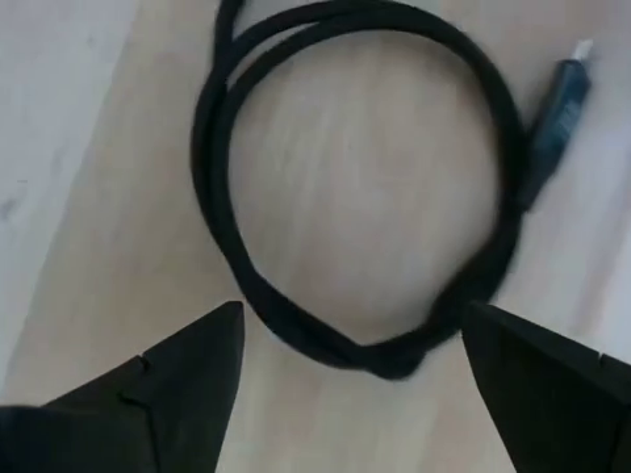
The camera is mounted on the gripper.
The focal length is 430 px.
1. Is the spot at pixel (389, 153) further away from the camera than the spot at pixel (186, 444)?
yes
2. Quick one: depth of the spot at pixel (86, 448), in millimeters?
45 mm
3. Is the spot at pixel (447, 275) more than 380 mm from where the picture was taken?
no
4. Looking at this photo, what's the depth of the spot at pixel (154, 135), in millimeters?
127 mm
